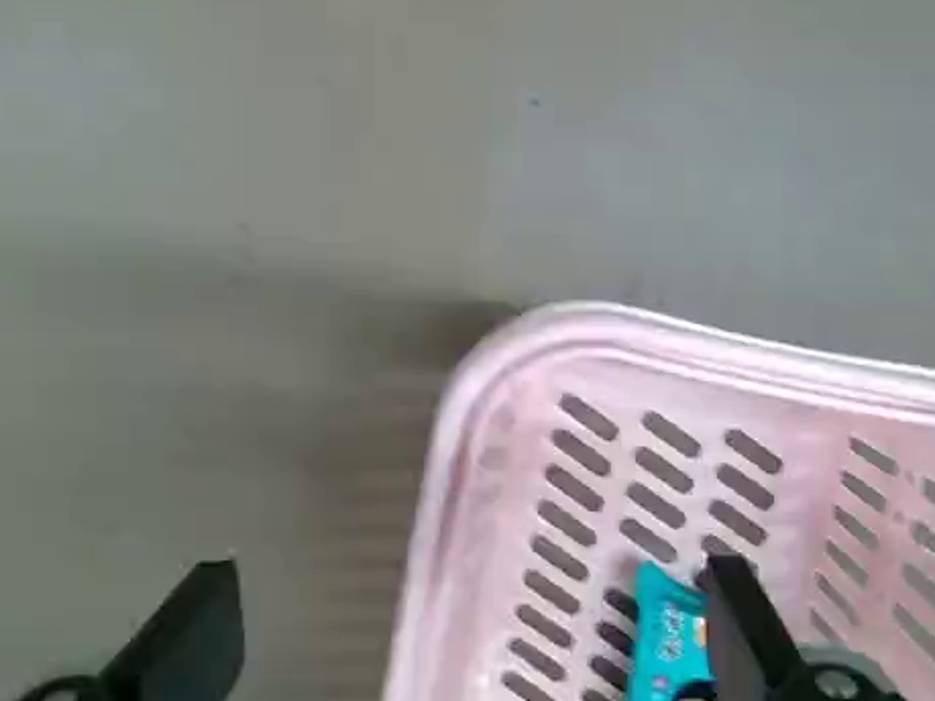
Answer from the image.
Side offset from my fingertips to the teal snack seen at (669, 681)? Give it in inches.
=> That's 2.9 inches right.
how far is the teal snack seen at (669, 681) in front of gripper along the direction its pointing
Give it in inches.
=> 7.4 inches along the approach axis.
Identify whether the end effector should move up or down in the wrist image to point at the teal snack seen at (669, 681).
=> Shift down.
